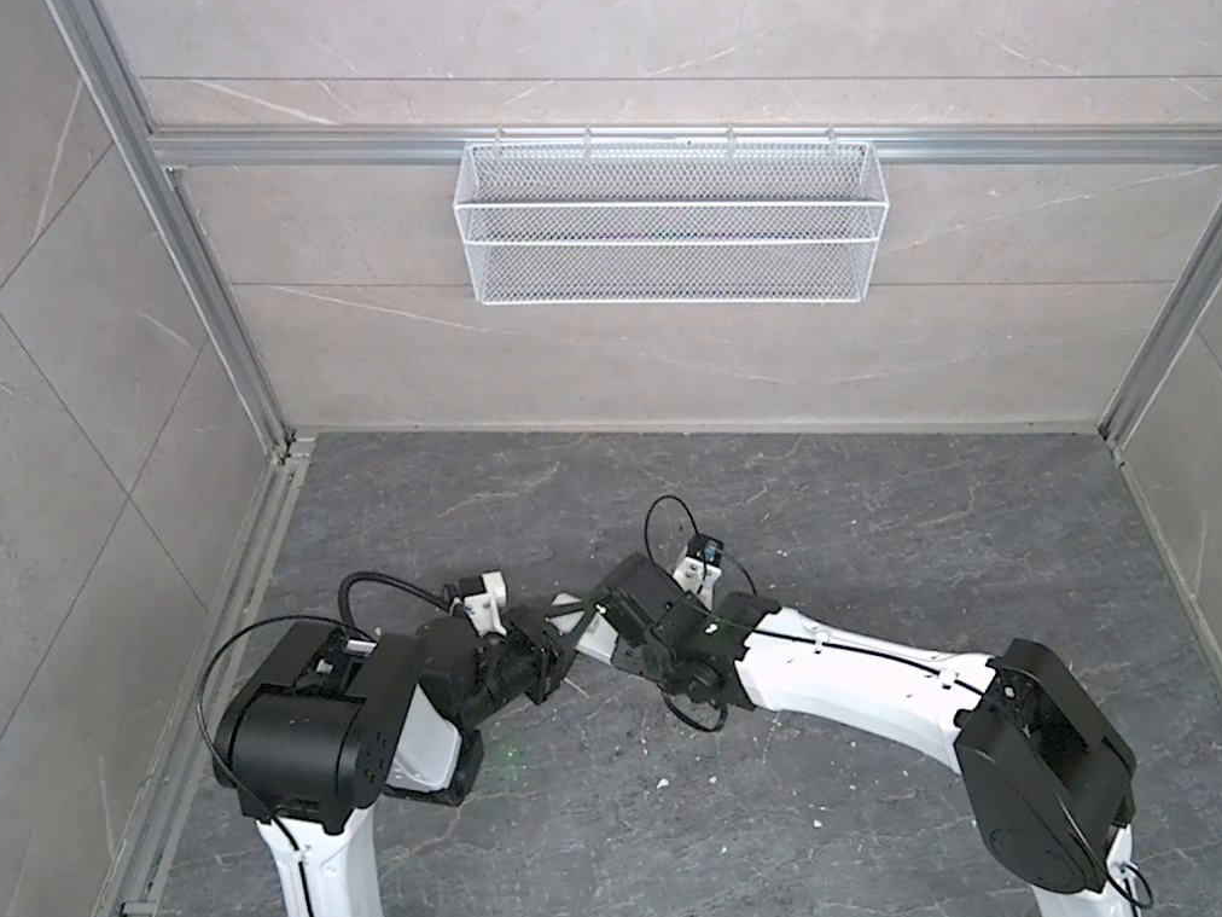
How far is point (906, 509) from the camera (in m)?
1.151
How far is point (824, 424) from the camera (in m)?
1.264
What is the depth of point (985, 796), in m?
0.517
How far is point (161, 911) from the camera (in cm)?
83.4
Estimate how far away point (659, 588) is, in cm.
71.7
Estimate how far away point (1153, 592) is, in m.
1.071
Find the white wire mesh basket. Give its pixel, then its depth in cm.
(779, 230), 90.2 cm
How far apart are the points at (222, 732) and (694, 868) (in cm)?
48.9
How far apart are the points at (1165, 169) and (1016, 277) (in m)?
0.186
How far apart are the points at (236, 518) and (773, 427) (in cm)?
74.6
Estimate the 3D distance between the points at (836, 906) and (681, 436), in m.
0.631
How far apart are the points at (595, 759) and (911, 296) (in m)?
0.677
